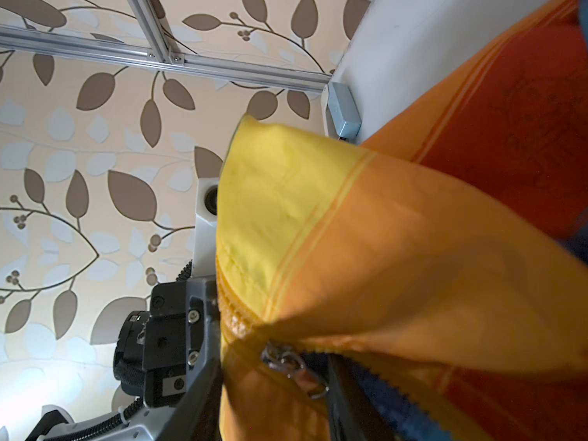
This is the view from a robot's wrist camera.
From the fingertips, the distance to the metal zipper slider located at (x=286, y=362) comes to 1.3 centimetres.
